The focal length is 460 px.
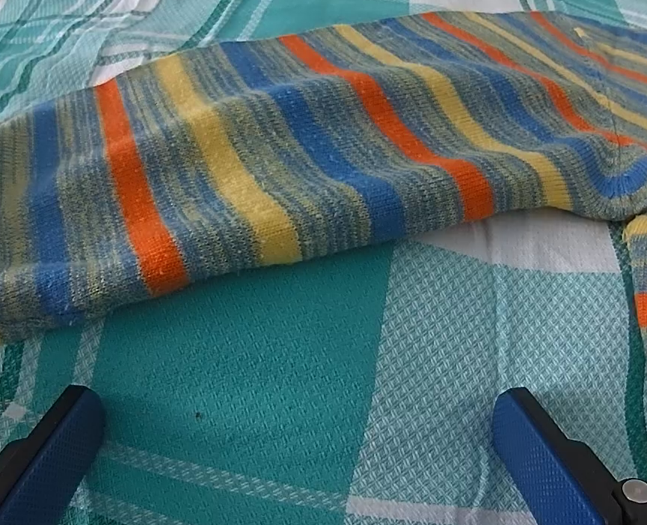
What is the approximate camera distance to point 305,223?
0.116 metres

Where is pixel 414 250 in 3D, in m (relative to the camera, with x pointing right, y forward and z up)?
(0.024, 0.119, 0.003)

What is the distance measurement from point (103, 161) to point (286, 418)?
3.73 inches

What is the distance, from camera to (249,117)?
0.139 meters

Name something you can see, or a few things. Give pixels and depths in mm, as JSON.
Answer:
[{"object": "plaid bed", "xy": [229, 378], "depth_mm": 94}]

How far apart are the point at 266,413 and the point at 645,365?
98mm

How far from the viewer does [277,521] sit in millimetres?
76

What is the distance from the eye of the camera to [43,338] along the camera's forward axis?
0.097 metres

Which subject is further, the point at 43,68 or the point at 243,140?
the point at 43,68

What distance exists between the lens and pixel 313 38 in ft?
0.595

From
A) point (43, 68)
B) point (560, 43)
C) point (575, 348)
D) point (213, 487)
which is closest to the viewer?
point (213, 487)

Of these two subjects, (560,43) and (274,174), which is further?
(560,43)

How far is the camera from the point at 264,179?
0.127 meters

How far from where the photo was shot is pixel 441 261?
0.117m

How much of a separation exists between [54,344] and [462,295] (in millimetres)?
101

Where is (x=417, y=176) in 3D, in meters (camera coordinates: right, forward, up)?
(0.027, 0.126, 0.024)

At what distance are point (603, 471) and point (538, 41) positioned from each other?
8.32 inches

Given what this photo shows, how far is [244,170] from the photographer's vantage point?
129mm
